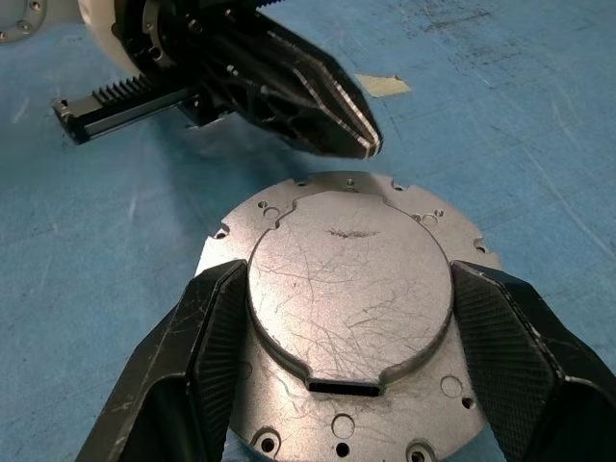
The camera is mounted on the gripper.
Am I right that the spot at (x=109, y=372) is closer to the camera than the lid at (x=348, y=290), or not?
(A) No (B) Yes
(A) No
